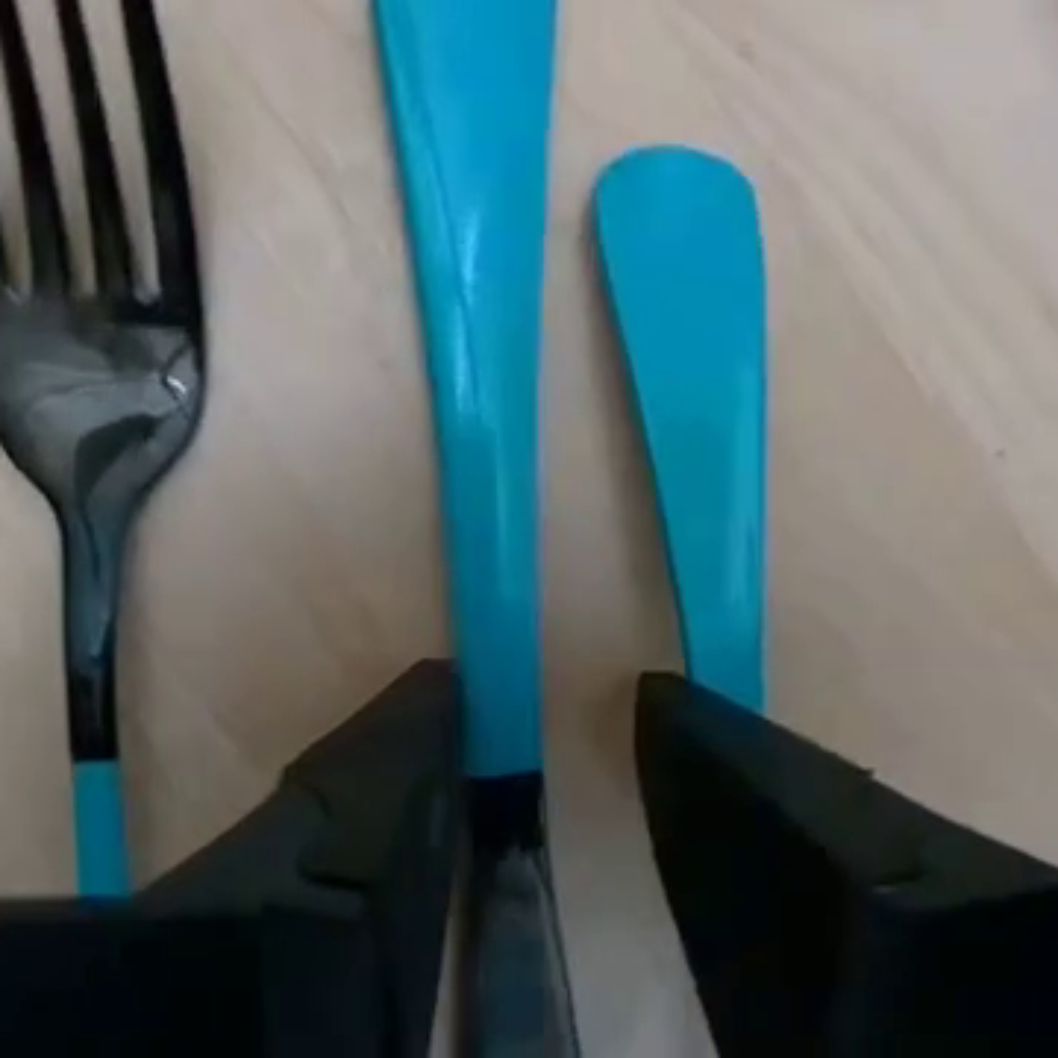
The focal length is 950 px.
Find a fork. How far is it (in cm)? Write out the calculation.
Pixel: (92, 362)
Edge pixels: (8, 450), (199, 416)
Size in pixels = sqrt((199 - 8)**2 + (450 - 416)**2) = 194 px
Actual size ~ 2.1 cm
Distance from the camera = focal length * actual size / size in pixels = 950 * 2.1 / 194 = 10.3 cm
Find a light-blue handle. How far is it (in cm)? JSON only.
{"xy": [674, 201], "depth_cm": 11.0}
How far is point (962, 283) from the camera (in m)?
0.121
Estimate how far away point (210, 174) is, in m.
0.112
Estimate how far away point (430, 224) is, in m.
0.107
